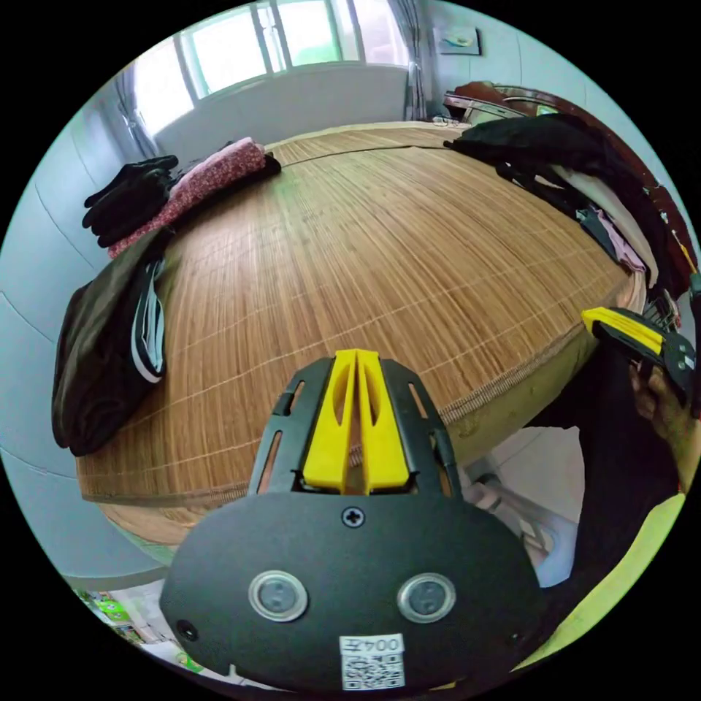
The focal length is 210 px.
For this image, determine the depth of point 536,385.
6.3in

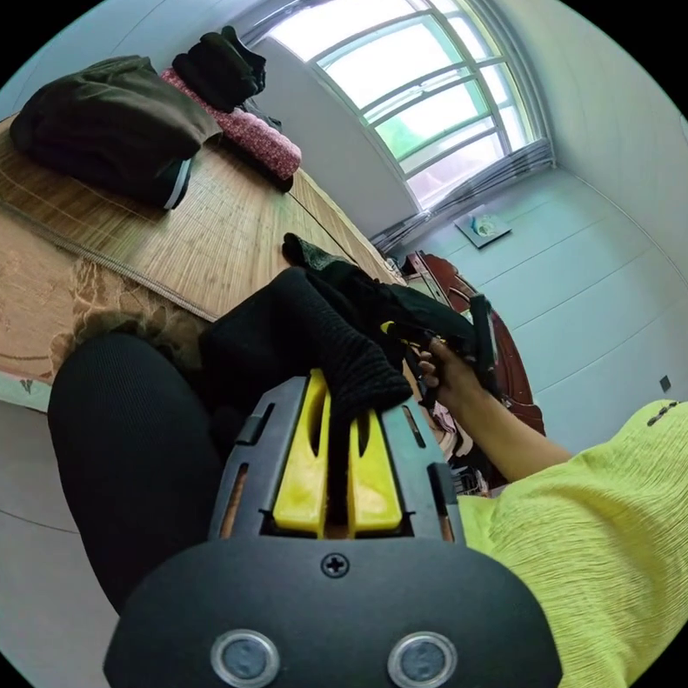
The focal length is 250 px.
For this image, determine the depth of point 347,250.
44.5in

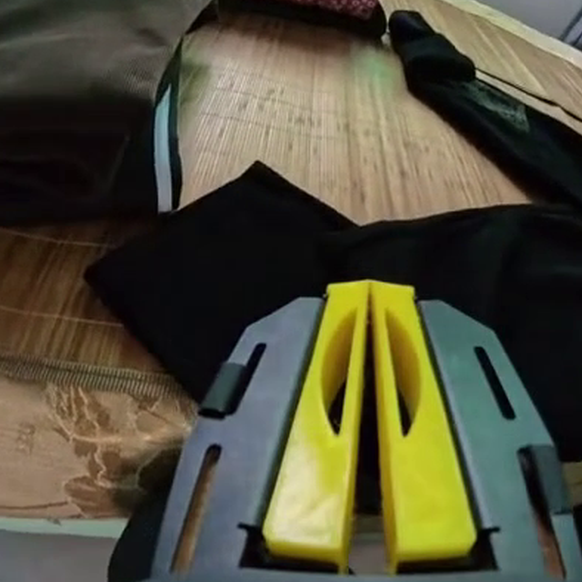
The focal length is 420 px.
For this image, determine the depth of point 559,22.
77.3in

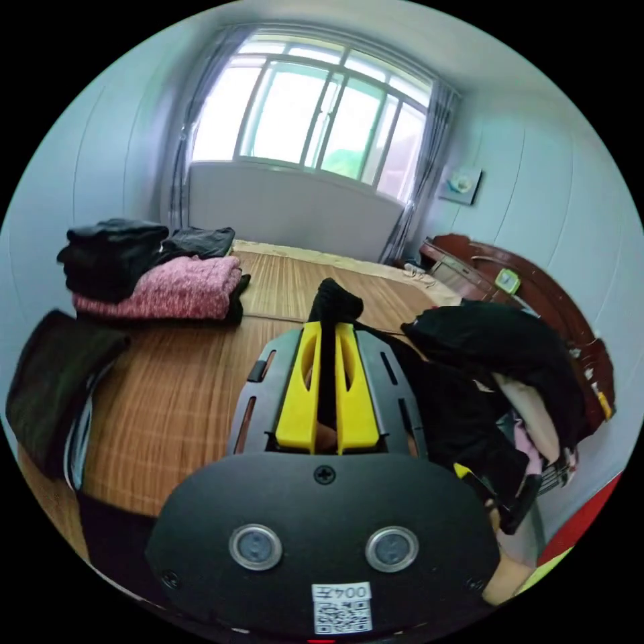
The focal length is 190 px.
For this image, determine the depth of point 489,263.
49.7in

